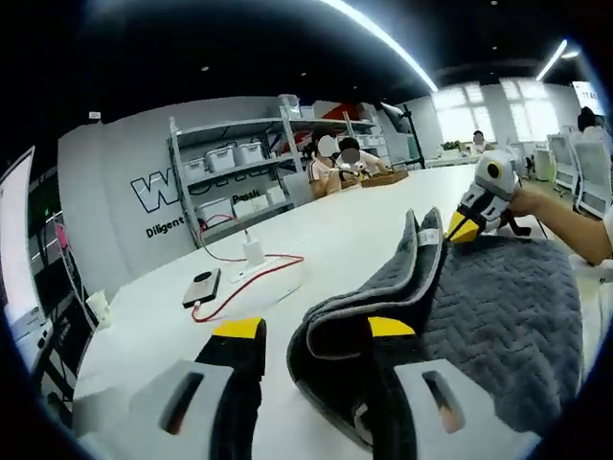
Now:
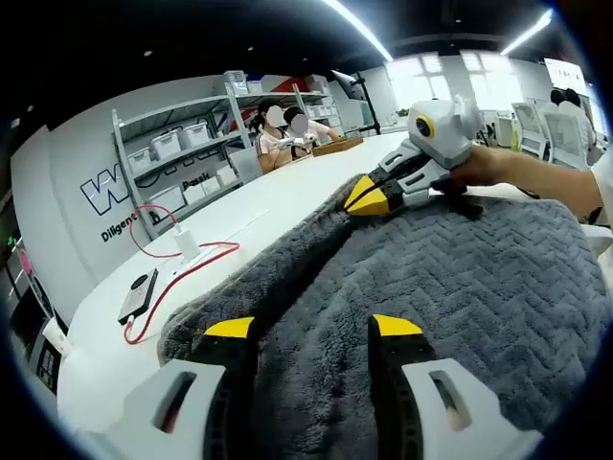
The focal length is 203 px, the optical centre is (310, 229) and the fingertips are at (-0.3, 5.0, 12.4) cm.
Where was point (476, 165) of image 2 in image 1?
[518, 201]
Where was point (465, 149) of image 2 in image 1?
[514, 188]
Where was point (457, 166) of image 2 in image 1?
[510, 200]
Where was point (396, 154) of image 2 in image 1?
[469, 194]
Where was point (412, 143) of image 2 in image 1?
[478, 185]
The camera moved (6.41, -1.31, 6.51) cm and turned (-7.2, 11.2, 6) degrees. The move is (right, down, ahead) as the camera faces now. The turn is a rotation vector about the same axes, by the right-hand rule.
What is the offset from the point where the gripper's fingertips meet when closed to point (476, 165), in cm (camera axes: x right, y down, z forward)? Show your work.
Same point in image 1: (518, 201)
Lens distortion: too large to triangulate
Depth by eye ≈ 16.8 cm
Right of the camera ≈ 19.5 cm
Down from the camera ≈ -7.5 cm
Offset = (right, down, depth) - fingertips = (19.5, -7.5, 16.8) - (-0.3, 5.0, 12.4) = (19.8, -12.5, 4.4) cm
Between the fingers? no
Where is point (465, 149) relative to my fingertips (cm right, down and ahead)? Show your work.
Same point in image 1: (514, 188)
Lens distortion: too large to triangulate
Depth by eye ≈ 15.1 cm
Right of the camera ≈ 16.2 cm
Down from the camera ≈ -8.2 cm
Offset = (right, down, depth) - fingertips = (16.2, -8.2, 15.1) - (-0.3, 5.0, 12.4) = (16.5, -13.2, 2.7) cm
Between the fingers? no
